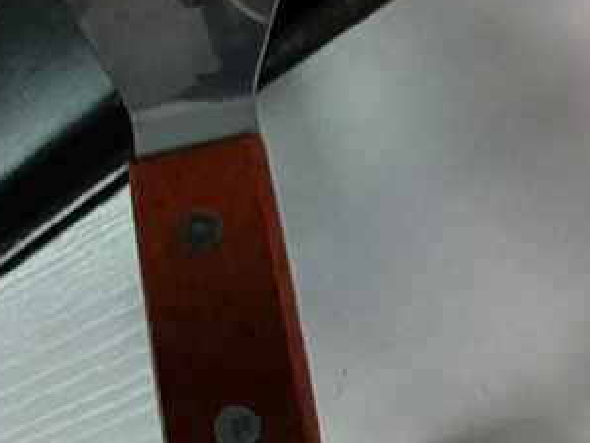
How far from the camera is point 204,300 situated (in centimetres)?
9.9

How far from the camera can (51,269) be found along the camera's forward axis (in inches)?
5.96

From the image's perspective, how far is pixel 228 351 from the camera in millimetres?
96

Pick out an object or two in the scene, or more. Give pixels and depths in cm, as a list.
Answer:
- spatula (206, 236): 10.2 cm

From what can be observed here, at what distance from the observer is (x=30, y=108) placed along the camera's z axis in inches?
5.56

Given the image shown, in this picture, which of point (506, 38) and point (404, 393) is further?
point (404, 393)

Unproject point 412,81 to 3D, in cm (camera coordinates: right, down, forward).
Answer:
(2.6, -3.0, 14.3)

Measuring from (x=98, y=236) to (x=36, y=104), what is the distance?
3.3 centimetres

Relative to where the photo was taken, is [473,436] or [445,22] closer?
[445,22]

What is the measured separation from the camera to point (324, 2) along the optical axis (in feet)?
0.40

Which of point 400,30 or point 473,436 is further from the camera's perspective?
point 473,436

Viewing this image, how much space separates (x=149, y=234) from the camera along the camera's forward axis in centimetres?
10.2

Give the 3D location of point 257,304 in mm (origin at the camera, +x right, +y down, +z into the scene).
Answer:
(-5, 12, 98)

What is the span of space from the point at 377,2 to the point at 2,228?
0.09 metres

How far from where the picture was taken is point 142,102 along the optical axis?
11.2cm

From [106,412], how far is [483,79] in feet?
0.40

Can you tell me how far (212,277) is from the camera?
0.10 metres

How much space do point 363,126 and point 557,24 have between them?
5.1 centimetres
